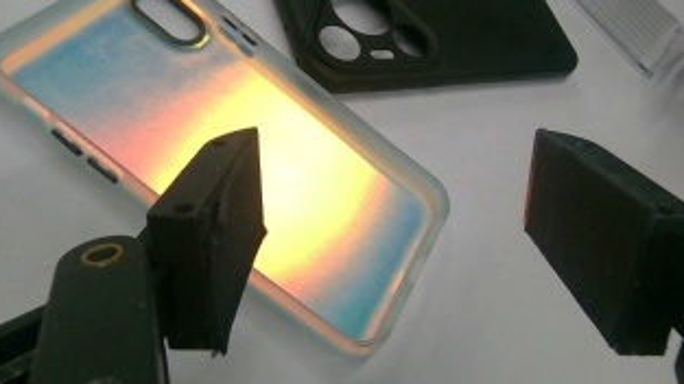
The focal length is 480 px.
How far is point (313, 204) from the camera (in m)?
0.17
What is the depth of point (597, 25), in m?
0.30
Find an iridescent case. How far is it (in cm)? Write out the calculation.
Position in the image: (136, 90)
Endpoints: (56, 4), (407, 289)
Size in the image = sqrt((407 - 56)**2 + (289 - 4)**2) = 452 px
Real size ~ 15.5 cm
Distance = focal length * real size / size in the image = 480 * 15.5 / 452 = 16.5 cm
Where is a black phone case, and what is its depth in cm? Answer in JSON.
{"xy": [475, 31], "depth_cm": 23.1}
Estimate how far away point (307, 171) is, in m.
0.17
